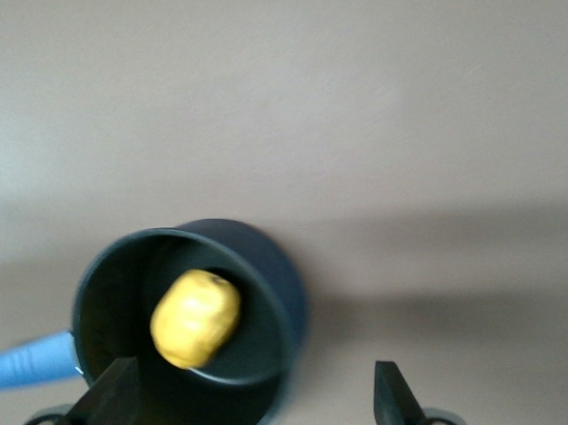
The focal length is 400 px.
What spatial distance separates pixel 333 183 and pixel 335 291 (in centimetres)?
8.8

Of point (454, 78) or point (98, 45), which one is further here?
point (98, 45)

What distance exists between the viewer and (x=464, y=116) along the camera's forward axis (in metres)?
0.29

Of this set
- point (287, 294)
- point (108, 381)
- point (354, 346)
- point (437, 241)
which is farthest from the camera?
point (354, 346)

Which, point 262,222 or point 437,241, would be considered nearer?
point 437,241

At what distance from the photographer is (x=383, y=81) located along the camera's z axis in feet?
0.98

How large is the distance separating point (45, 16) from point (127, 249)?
9.36 inches

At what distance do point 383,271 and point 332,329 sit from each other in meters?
0.07

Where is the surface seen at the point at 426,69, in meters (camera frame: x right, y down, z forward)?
(0.102, -0.103, 0.290)

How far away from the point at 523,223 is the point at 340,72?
0.570 ft

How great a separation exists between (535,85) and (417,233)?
5.05 inches

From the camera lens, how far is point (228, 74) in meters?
0.33

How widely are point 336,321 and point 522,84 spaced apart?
0.729ft

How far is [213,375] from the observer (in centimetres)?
35.7

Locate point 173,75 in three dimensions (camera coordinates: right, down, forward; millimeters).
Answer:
(-93, -116, 340)

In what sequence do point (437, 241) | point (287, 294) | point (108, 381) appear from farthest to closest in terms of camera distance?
point (437, 241)
point (287, 294)
point (108, 381)

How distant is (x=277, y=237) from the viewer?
33.4 centimetres

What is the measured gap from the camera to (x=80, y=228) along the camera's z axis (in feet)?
1.26

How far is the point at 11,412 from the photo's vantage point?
1.435ft

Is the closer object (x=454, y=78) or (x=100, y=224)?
(x=454, y=78)

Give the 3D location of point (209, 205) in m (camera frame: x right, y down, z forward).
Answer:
(-0.064, -0.006, 0.346)

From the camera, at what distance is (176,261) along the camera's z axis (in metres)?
0.36

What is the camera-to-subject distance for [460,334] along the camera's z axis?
30.6 centimetres
